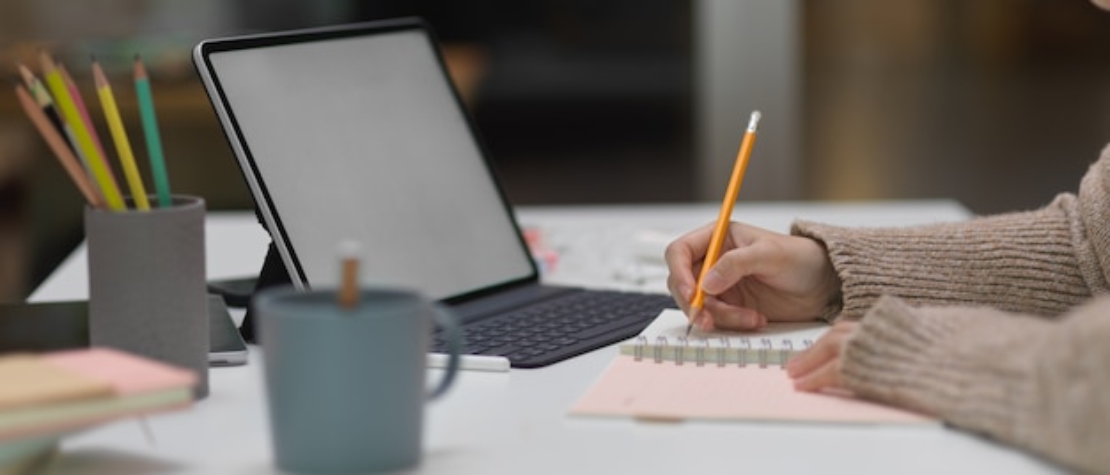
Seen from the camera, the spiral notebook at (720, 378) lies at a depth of 1.54 metres.
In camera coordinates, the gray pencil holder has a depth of 1.47 metres.
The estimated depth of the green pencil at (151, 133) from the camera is 1.49 metres.
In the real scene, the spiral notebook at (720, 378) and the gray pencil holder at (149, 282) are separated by 0.34 metres, point to point.
